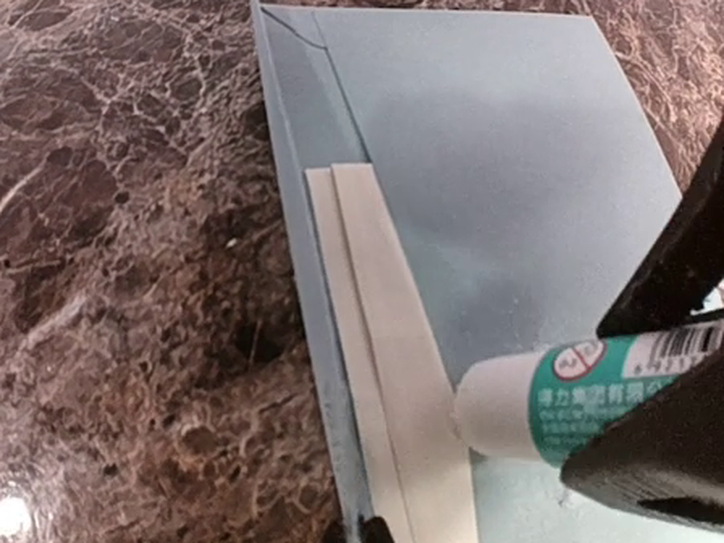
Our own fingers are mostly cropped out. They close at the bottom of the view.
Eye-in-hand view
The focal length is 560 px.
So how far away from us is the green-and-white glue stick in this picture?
8.5 cm
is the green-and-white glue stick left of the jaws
no
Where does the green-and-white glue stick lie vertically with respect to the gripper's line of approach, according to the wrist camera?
up by 2.8 cm
